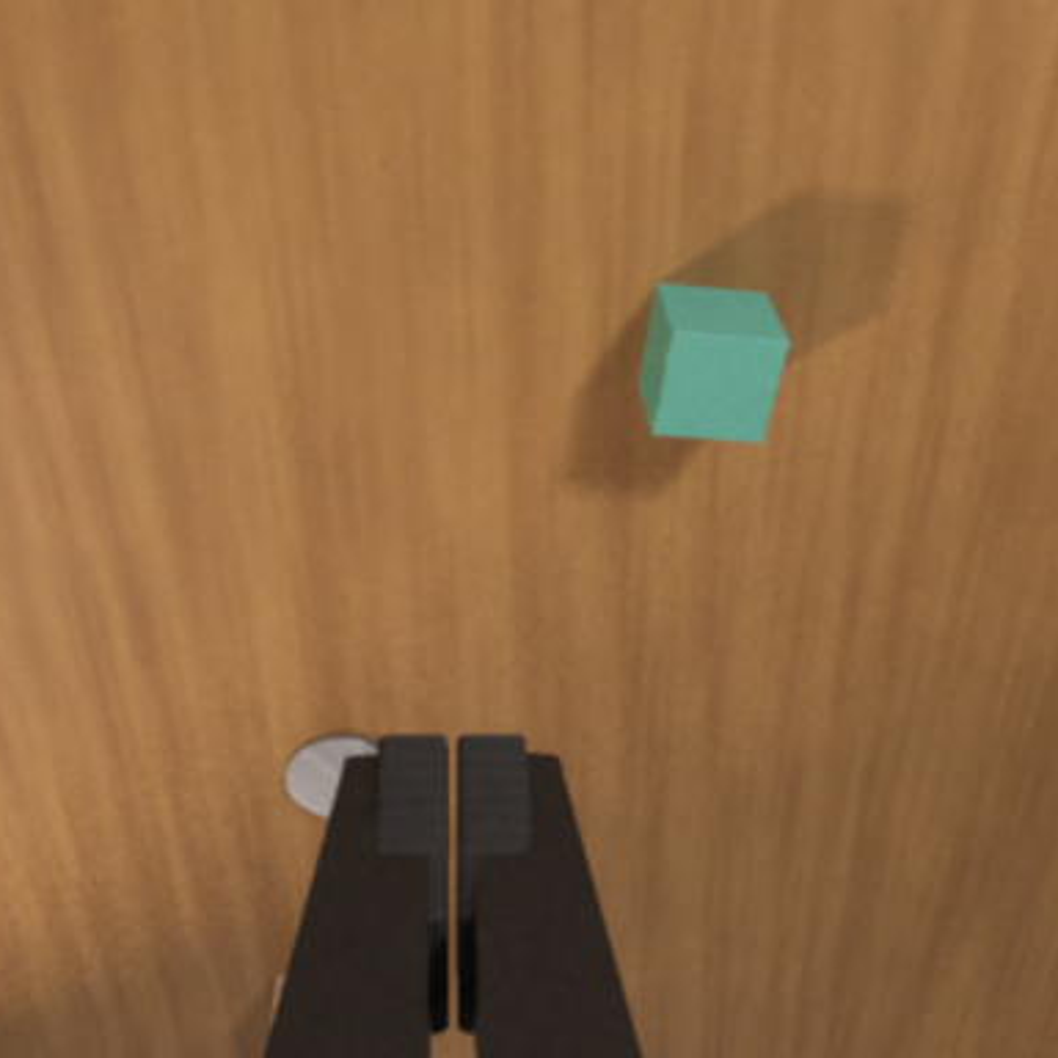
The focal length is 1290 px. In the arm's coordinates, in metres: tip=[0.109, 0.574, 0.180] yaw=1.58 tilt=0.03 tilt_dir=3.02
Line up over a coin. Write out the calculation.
Coin: pixel (320, 770)
Where the gripper would land: (448, 223)
Error right in the image ≈ -0.029 m
Error up in the image ≈ -0.128 m
Image right, in the arm's axes = (cos(yaw), sin(yaw)) = (cos(1.58), sin(1.58)) = (-0.009, 1.000)
Image up, in the arm's axes = (-sin(yaw), cos(yaw)) = (-1.000, -0.009)
Move = error right × image right + error up × image up = -0.029 × (-0.009, 1.000) + (-0.128) × (-1.000, -0.009) = (0.128, -0.028) m
New position = tip + move = (0.109, 0.574) + (0.128, -0.028) = (0.237, 0.546) m
Length of the move = √(0.128² + (-0.028)²) = 0.131 m
Lined up already (within 0.02 m)? 0.131 ≥ 0.02, so no
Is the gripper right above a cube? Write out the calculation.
Cube: pixel (712, 362)
Where the gripper would land: (448, 223)
Error right in the image ≈ 0.044 m
Error up in the image ≈ -0.016 m
Image right, in the arm's axes = (cos(yaw), sin(yaw)) = (cos(1.58), sin(1.58)) = (-0.009, 1.000)
Image up, in the arm's axes = (-sin(yaw), cos(yaw)) = (-1.000, -0.009)
Move = error right × image right + error up × image up = 0.044 × (-0.009, 1.000) + (-0.016) × (-1.000, -0.009) = (0.016, 0.044) m
New position = tip + move = (0.109, 0.574) + (0.016, 0.044) = (0.125, 0.618) m
Length of the move = √(0.016² + 0.044²) = 0.047 m
Lined up (within 0.02 m)? 0.047 ≥ 0.02, so no
